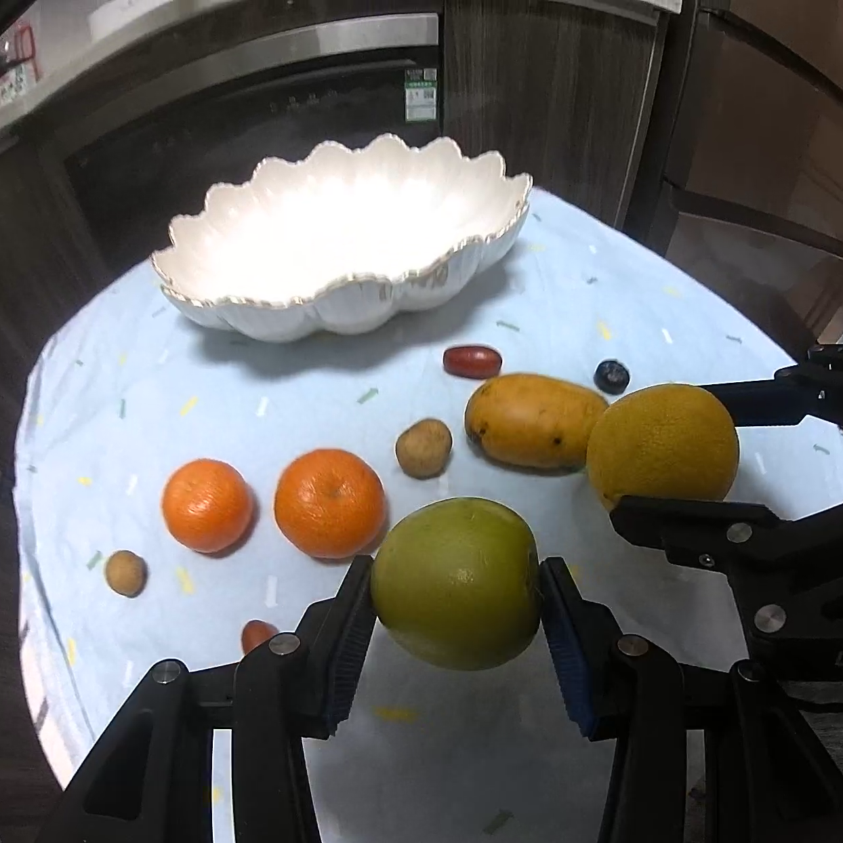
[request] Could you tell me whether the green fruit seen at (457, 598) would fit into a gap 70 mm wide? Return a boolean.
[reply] True
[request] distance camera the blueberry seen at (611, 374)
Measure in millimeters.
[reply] Its depth is about 226 mm.
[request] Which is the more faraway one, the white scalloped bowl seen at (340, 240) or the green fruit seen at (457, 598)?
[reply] The white scalloped bowl sits farther back.
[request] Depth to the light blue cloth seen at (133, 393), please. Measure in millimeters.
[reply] 227 mm or so.
